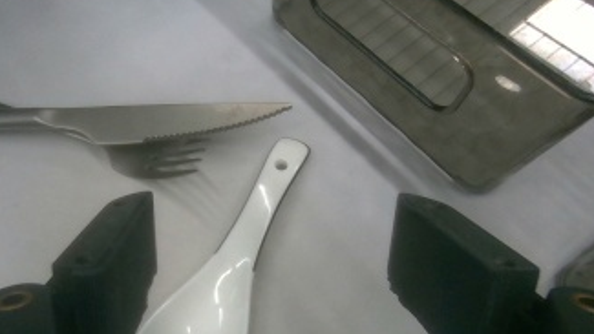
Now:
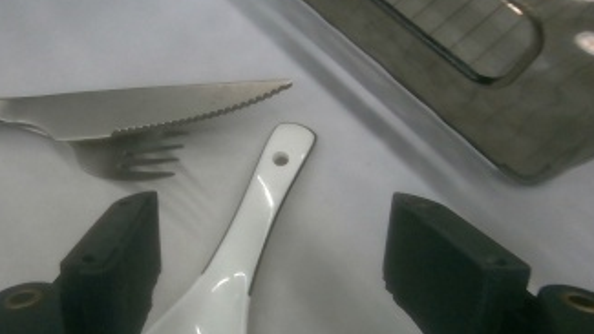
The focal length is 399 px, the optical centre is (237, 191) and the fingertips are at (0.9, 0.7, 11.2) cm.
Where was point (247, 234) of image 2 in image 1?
[251, 226]
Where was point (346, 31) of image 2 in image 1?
[335, 69]
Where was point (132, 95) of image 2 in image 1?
[161, 110]
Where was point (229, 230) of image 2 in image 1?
[236, 222]
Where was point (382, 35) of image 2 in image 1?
[364, 73]
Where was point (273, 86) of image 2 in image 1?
[276, 107]
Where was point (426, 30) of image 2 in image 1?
[398, 70]
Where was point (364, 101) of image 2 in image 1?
[349, 124]
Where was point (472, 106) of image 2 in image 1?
[433, 131]
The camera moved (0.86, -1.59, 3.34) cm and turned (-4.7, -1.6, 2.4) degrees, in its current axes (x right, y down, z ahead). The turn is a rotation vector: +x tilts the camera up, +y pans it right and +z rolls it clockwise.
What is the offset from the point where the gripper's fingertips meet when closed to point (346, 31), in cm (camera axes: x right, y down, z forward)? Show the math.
Match in image 1: (335, 69)
Lens distortion: small
Without the rotation = (335, 69) rotated by (4.7, 1.6, -2.4) degrees = (344, 27)
Parallax in y = 27 - 31 = -4 px, too small to triangulate
Depth by eye ≈ 16.7 cm
Right of the camera = (x - centre x) · depth / focal length = (346 - 237) · 16.7 / 399 = 4.6 cm
Down from the camera = (y - centre y) · depth / focal length = (31 - 191) · 16.7 / 399 = -6.7 cm
From the fingertips = (right, down, depth) - fingertips = (4.6, -6.7, 16.7) - (0.9, 0.7, 11.2) = (3.7, -7.4, 5.5) cm
Would closing now pinch that exact spot? no
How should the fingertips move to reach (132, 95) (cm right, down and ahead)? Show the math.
Match in image 1: (161, 110)
Lens distortion: small
Without the rotation = (161, 110) rotated by (4.7, 1.6, -2.4) degrees = (167, 79)
Parallax in x = 167 - 132 = 35 px
Pixels from centre = 167 - 237 = -70 px
Depth = (focal length · move right - pixels from centre · move ahead) / parallax = (399 · 0.86 - (-70) · 3.34) / 35 = (343.14 - (-233.8)) / 35 = 576.94 / 35 = 16.5 cm
Right of the camera = (x - centre x) · depth / focal length = (132 - 237) · 16.5 / 399 = -4.3 cm
Down from the camera = (y - centre y) · depth / focal length = (95 - 191) · 16.5 / 399 = -4.0 cm
From the fingertips = (right, down, depth) - fingertips = (-4.3, -4.0, 16.5) - (0.9, 0.7, 11.2) = (-5.2, -4.7, 5.3) cm
Would closing now pinch that exact spot? no
